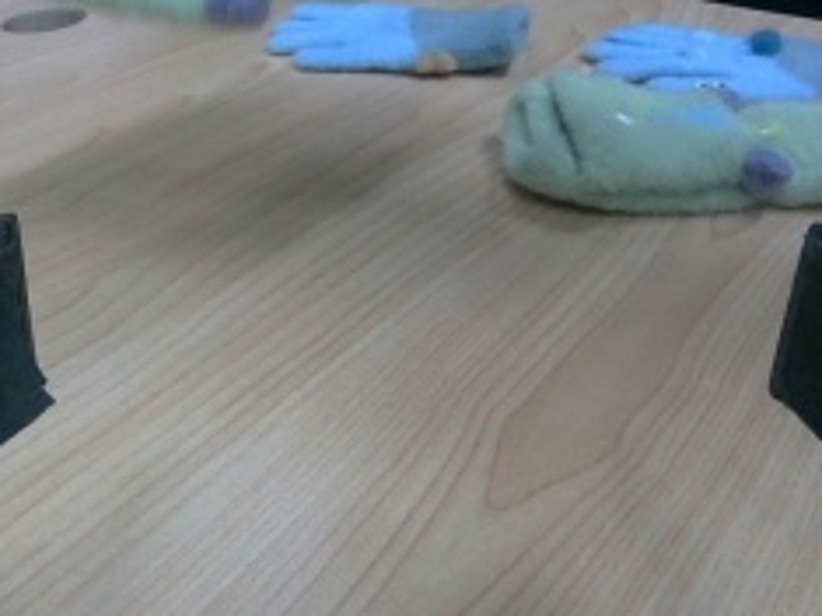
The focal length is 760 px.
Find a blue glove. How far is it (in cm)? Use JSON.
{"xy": [365, 36], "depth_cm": 37.9}
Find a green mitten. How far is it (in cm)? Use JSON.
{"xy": [617, 145], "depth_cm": 24.5}
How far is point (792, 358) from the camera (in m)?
0.087
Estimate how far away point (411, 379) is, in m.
0.187
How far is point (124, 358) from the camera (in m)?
0.197
